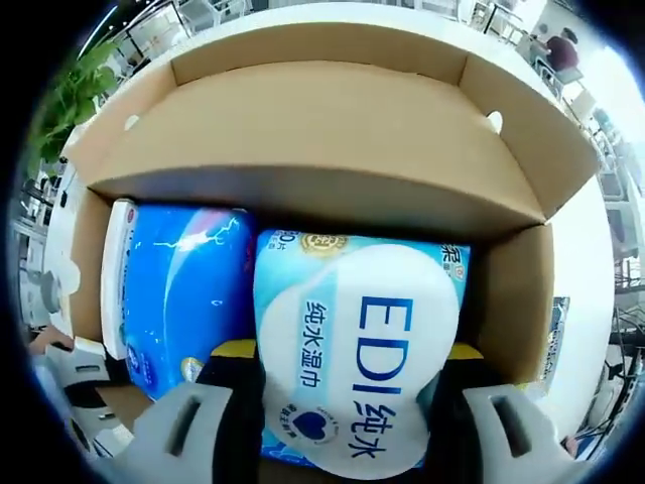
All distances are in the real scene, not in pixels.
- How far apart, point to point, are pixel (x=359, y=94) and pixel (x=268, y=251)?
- 89 mm
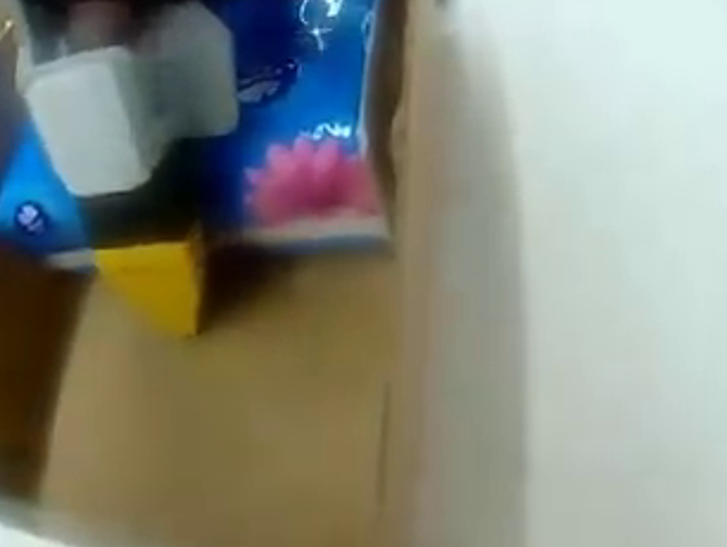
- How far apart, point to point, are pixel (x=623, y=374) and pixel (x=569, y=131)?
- 99 mm
